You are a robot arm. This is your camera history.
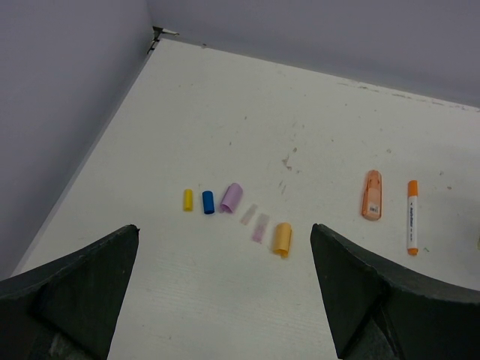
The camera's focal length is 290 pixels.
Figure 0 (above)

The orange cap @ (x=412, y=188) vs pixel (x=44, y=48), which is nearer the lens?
pixel (x=44, y=48)
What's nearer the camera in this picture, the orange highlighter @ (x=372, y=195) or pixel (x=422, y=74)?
the orange highlighter @ (x=372, y=195)
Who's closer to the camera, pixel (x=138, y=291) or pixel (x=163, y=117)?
pixel (x=138, y=291)
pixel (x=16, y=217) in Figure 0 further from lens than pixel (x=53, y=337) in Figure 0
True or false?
true
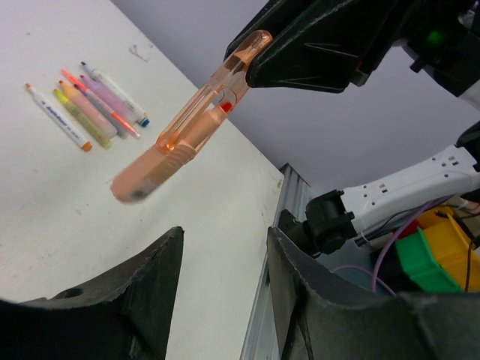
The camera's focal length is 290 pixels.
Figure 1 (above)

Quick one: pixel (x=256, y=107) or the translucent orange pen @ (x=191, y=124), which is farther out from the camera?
pixel (x=256, y=107)
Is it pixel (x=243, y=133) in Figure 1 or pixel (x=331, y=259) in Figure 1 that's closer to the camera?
pixel (x=331, y=259) in Figure 1
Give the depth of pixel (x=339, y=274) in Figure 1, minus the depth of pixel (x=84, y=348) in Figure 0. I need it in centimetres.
56.7 cm
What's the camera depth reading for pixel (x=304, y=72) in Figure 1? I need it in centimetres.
17.4 cm
